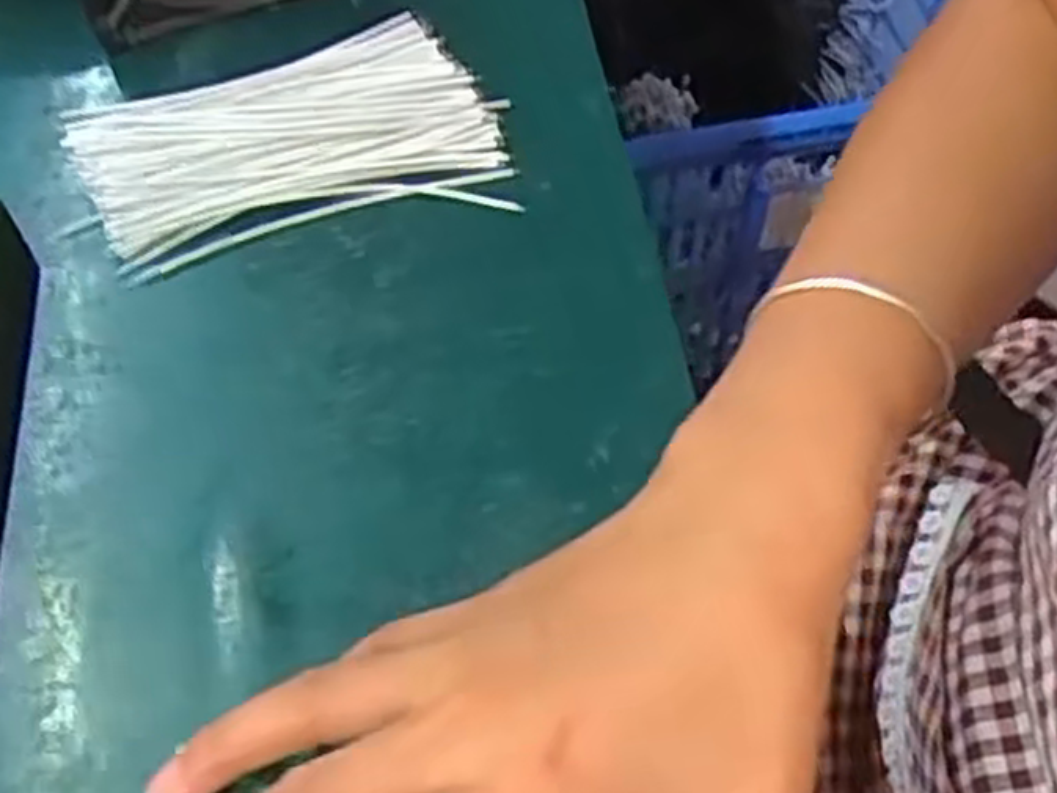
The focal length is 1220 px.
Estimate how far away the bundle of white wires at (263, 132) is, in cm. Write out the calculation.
Edge pixels: (78, 183), (508, 103)
Real span ≈ 16.5 cm
Apparent span = √((508 - 78)² + (183 - 103)²) = 437 px
Distance = focal length × real span / apparent span = 1220 × 16.5 / 437 = 46.1 cm
